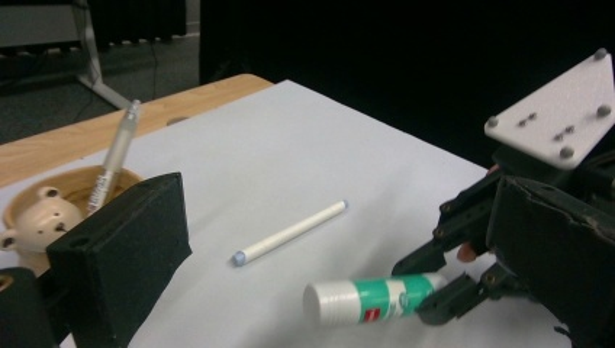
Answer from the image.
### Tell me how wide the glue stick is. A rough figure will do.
2 cm

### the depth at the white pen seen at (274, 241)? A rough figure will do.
29 cm

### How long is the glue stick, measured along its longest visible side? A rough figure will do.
8 cm

